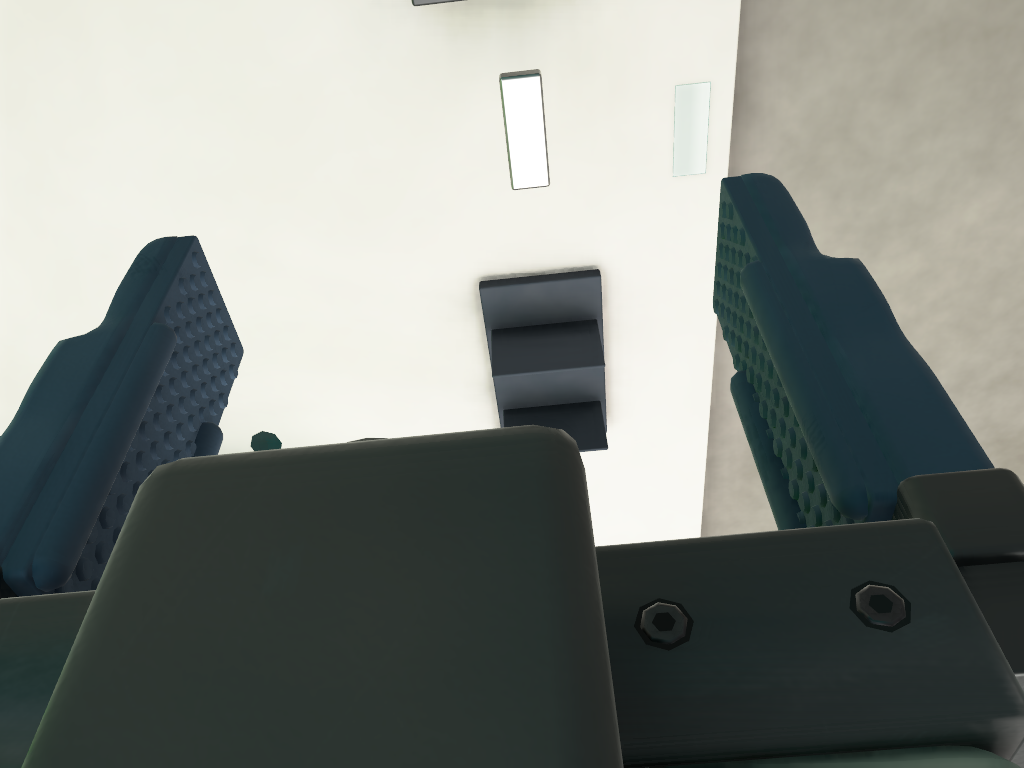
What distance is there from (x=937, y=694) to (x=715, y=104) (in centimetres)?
58.0

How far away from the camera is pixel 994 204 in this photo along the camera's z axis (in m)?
0.684

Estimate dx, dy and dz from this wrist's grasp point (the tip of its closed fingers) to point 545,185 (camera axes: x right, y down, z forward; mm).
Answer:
(29, -99, 344)

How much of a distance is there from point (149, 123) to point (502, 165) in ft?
0.829

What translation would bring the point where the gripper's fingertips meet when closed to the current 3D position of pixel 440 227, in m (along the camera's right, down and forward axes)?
(-0.047, -0.101, 0.486)

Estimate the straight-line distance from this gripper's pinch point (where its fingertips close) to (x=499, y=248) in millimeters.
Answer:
508

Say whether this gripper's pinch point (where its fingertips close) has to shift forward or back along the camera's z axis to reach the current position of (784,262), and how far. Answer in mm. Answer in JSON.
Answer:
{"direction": "back", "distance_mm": 33}

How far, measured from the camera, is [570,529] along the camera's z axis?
0.050 meters

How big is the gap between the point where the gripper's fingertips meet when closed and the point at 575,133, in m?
0.471

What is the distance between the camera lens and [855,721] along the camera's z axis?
0.061m

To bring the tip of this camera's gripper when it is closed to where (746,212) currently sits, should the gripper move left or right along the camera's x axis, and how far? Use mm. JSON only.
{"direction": "right", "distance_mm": 47}

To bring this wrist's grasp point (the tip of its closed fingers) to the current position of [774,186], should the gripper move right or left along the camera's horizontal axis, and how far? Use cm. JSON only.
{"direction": "right", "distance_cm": 5.4}

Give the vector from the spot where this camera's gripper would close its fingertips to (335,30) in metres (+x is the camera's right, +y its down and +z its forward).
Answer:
(-0.108, -0.213, 0.387)

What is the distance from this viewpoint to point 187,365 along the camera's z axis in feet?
0.461

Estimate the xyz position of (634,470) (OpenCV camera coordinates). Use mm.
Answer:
(124, 88, 832)

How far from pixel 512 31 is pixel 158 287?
0.470m

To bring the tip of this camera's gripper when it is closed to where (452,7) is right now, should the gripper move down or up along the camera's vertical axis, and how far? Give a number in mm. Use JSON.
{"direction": "up", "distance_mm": 225}

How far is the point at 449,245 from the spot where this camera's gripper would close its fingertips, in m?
0.507

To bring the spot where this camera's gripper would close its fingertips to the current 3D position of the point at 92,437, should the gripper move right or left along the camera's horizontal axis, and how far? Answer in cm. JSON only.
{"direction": "left", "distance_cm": 4.7}

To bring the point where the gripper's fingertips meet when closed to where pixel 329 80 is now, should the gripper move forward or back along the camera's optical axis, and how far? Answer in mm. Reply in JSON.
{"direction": "forward", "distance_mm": 409}
